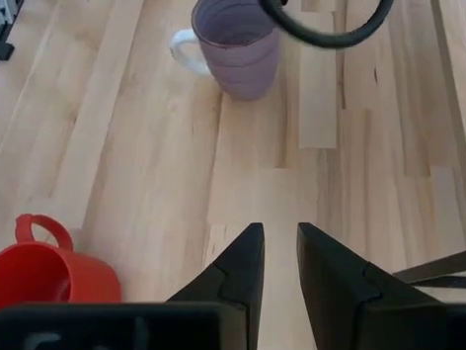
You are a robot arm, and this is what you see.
<question>Suppose a robot drags the red cup at (36, 273) a little to the right. Relative to the image, is that toward the centre or away from the centre? Answer in JSON.</question>
<answer>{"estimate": "toward the centre"}</answer>
<question>Suppose the red cup at (36, 273) gets nudged to the right in the picture; would it end up more centred? Answer in JSON.</question>
<answer>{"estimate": "yes"}</answer>
<question>From the camera's own point of view, is the handle at (27, 218) toward its left or right? Answer in JSON.</question>
<answer>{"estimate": "left"}</answer>
<question>In standard image coordinates, where y grows downward, which of the handle at (27, 218) or the red cup at (36, 273) has the smaller y value? Answer in JSON.</question>
<answer>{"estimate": "the handle"}</answer>
